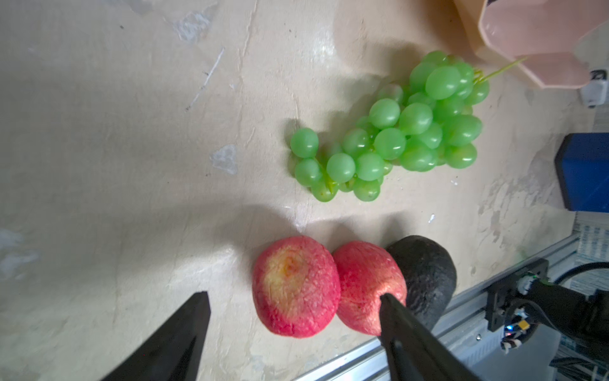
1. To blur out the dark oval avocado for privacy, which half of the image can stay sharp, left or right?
left
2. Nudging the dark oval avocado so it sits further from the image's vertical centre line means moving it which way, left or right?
right
